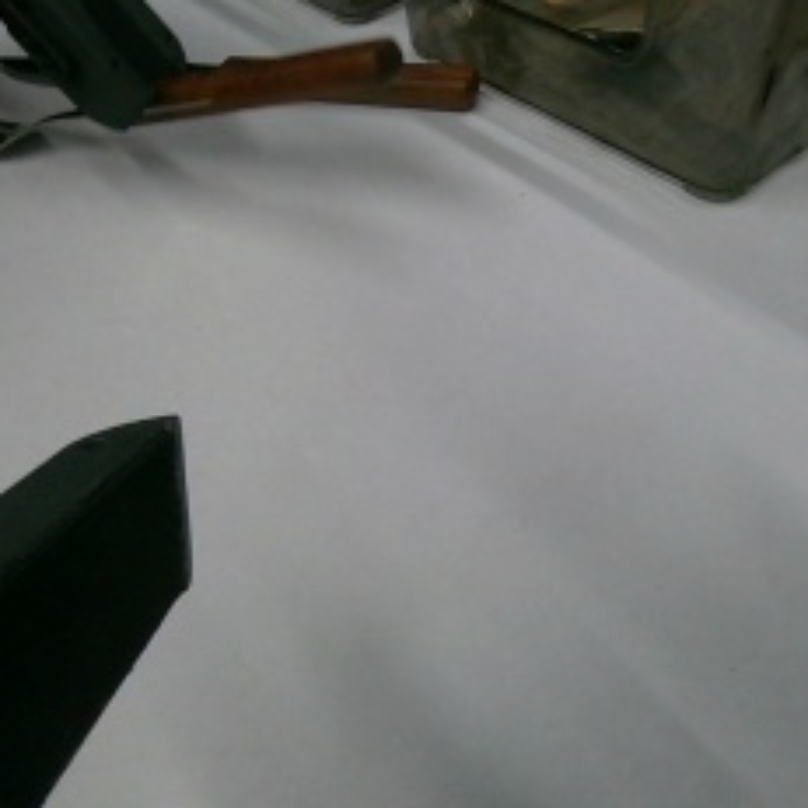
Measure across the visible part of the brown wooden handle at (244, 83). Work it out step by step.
Actual size ≈ 7.7 cm
Endpoints: (159, 96), (402, 61)
Size in the image = sqrt((402 - 159)^2 + (96 - 61)^2) = 246 px
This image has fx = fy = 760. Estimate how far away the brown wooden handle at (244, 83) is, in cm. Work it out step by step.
Distance = focal length * actual size / size in the image = 760 * 7.7 / 246 = 23.8 cm
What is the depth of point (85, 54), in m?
0.225
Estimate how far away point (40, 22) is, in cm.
22.0
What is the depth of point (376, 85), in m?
0.241
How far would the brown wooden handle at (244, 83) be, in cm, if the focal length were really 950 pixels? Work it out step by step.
Distance = focal length * actual size / size in the image = 950 * 7.7 / 246 = 29.7 cm
